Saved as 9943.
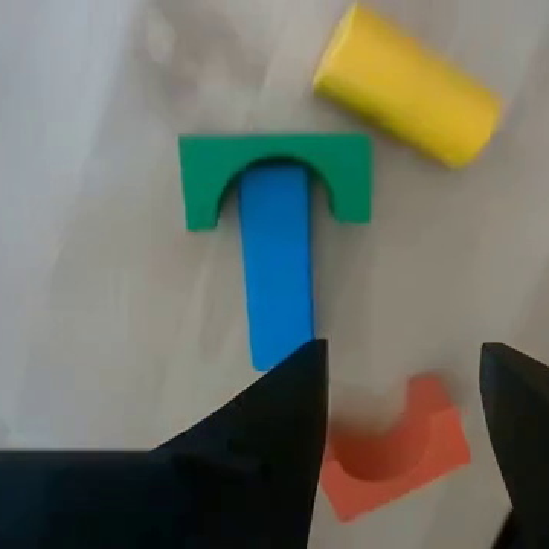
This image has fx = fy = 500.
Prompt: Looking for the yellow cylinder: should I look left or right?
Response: right

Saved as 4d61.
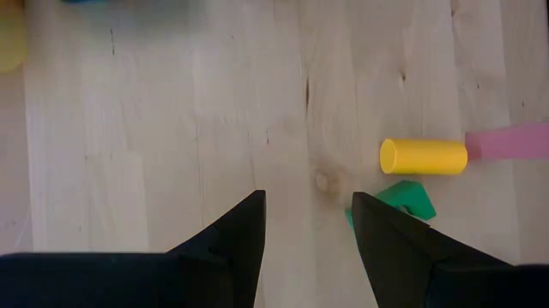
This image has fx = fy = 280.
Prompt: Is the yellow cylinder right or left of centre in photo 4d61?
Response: right

